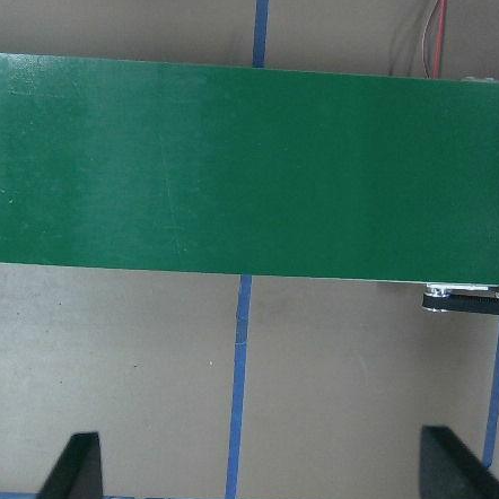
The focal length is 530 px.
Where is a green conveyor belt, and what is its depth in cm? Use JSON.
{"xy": [28, 159], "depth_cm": 37.5}
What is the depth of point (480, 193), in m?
0.39
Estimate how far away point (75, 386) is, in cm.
47.0
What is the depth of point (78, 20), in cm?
43.1
